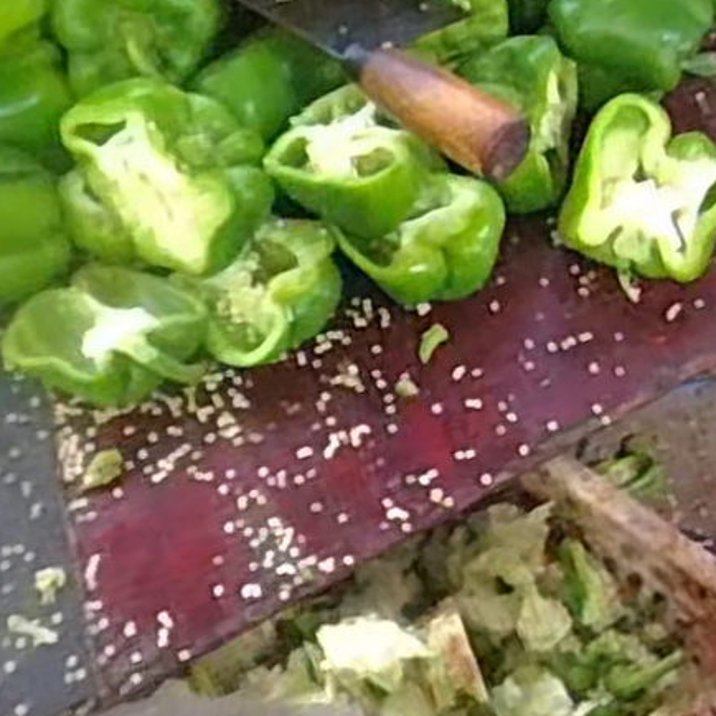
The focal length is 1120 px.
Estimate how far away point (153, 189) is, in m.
0.557
